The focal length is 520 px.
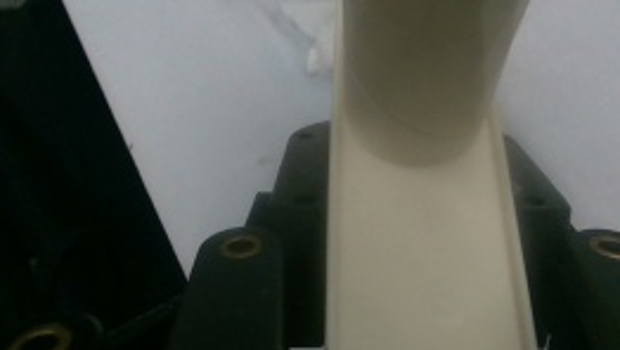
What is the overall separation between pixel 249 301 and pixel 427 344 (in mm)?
25

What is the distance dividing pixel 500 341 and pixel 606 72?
0.553ft

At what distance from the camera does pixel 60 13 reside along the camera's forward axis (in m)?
0.294

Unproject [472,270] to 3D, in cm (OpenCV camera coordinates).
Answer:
(2.4, 1.4, 7.5)

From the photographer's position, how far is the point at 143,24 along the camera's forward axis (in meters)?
0.224

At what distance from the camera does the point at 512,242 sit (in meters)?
0.076

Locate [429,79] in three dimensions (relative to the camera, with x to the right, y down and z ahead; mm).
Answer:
(18, -14, 75)

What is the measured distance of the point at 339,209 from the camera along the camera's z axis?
8.2 centimetres

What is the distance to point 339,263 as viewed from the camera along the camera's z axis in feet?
0.252

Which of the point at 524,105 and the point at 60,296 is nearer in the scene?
the point at 524,105

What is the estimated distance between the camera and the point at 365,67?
79 mm

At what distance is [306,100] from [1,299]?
15.1cm

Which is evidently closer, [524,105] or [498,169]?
[498,169]

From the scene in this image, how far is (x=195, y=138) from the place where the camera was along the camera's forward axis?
0.198m

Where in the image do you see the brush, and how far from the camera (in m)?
[424,46], 0.070 m

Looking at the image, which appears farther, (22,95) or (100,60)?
(22,95)

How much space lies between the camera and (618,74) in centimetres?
19.3
